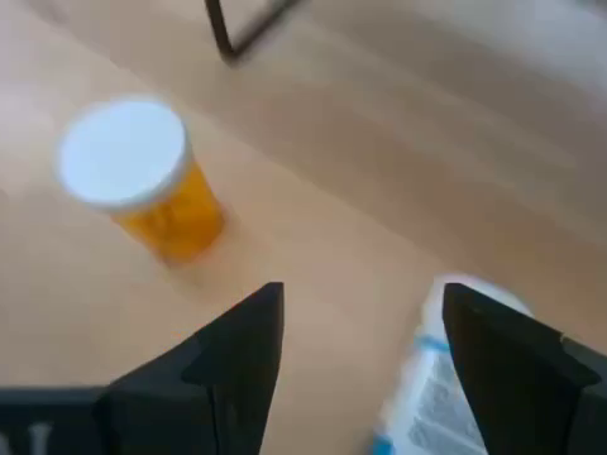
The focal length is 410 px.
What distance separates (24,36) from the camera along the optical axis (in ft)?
0.86

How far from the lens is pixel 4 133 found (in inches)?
9.13

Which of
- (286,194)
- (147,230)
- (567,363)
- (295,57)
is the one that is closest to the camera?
(567,363)

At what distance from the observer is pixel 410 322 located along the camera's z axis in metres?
0.18

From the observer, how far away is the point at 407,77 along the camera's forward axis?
231 mm

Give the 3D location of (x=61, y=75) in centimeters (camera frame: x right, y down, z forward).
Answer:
(-14.0, -8.9, 24.7)

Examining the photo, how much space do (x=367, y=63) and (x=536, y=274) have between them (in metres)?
0.15

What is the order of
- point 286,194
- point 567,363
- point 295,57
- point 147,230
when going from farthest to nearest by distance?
1. point 295,57
2. point 286,194
3. point 147,230
4. point 567,363

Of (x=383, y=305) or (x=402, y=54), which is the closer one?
(x=383, y=305)

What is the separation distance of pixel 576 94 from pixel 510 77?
0.04 m

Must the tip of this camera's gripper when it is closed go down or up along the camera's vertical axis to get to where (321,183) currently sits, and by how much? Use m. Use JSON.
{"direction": "up", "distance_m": 0.041}

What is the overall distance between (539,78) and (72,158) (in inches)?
9.40

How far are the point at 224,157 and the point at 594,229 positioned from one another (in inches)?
7.43

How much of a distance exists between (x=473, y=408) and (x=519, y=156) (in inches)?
6.39

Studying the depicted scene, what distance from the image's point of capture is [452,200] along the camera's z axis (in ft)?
0.66

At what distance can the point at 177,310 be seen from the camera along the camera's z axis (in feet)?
0.61

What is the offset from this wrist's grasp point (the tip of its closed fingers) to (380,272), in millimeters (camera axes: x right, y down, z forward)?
(18, 2, 80)

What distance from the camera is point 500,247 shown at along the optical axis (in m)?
0.19

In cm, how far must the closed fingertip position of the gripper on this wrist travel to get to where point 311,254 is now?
8.7

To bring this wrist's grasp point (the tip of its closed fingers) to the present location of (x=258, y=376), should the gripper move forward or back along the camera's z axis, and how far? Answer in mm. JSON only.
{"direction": "back", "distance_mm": 28}

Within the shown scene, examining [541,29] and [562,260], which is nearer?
[562,260]

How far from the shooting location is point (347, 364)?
17.3 cm

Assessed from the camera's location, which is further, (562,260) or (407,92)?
(407,92)

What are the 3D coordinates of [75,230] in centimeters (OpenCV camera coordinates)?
(-11.0, 0.2, 20.5)

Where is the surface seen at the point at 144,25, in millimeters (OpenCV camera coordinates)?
(-98, -125, 260)

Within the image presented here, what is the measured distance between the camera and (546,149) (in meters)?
0.21

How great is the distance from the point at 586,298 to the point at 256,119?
18.5 cm
